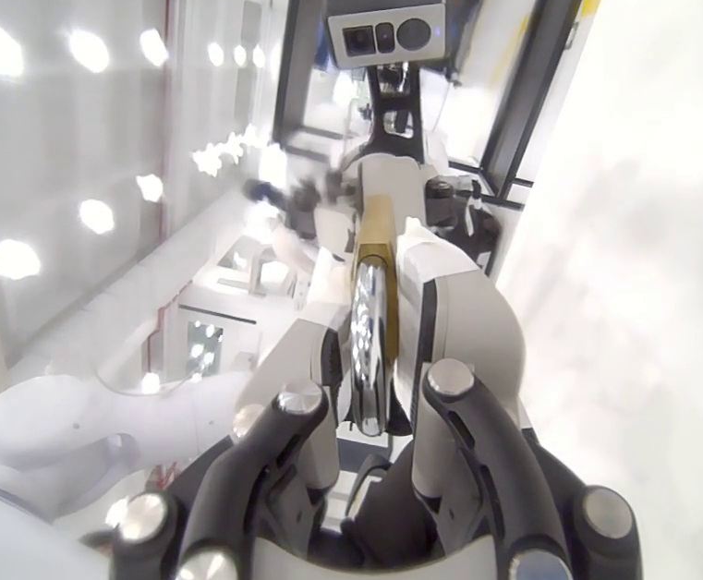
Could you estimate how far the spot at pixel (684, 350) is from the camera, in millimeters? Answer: About 232 mm.
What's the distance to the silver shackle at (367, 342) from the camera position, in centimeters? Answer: The depth is 11.3 cm.
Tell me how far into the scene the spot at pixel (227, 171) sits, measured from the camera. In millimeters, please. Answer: 6052 mm from the camera.
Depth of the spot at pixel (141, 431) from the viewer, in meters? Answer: The depth is 0.504 m.
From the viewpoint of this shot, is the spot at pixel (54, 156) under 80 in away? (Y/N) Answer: N
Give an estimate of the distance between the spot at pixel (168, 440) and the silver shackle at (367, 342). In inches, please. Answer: Approximately 18.3 in.
